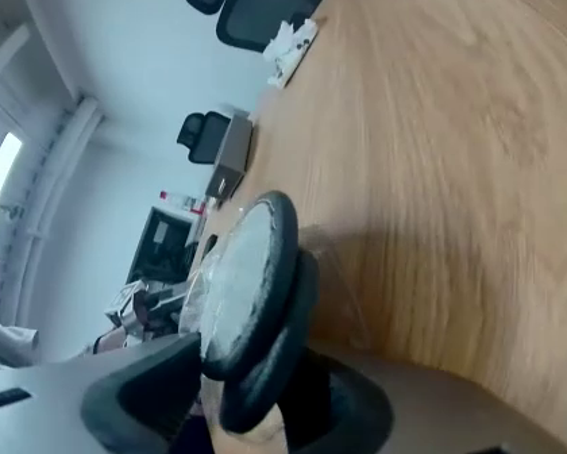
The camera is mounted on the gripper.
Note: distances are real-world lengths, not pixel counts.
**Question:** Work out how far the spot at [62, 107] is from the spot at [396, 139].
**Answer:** 3.46 metres

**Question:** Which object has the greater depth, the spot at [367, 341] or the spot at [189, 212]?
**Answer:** The spot at [189, 212] lies farther out.

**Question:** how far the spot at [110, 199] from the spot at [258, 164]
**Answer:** About 2.97 metres, straight-line.

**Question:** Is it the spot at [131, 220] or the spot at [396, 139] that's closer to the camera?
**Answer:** The spot at [396, 139].

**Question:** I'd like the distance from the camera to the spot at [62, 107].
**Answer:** Depth: 1.45 metres.

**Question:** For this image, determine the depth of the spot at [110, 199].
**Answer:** The depth is 2.19 metres.

